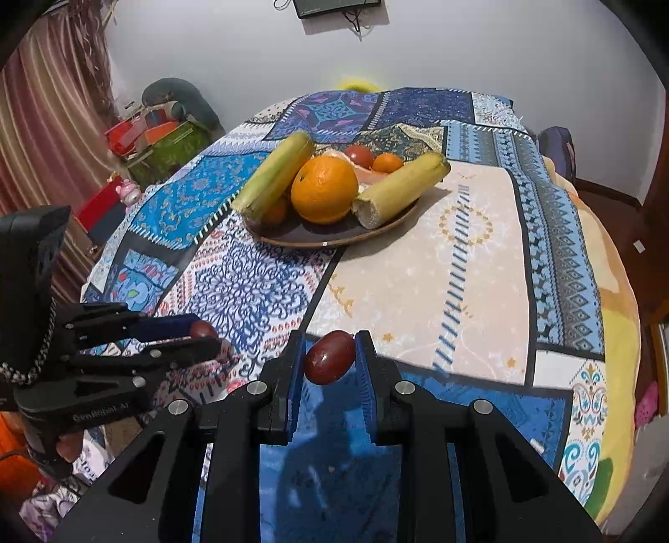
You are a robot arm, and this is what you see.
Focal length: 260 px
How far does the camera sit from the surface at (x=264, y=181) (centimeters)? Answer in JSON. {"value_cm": 21.5}
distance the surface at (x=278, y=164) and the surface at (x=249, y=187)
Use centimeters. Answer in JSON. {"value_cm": 3.5}
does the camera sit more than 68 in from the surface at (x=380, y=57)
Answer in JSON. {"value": false}
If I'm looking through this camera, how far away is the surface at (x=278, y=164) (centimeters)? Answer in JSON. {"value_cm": 22.1}
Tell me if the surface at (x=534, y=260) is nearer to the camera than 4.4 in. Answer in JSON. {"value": false}
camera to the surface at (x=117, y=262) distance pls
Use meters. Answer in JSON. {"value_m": 0.332}
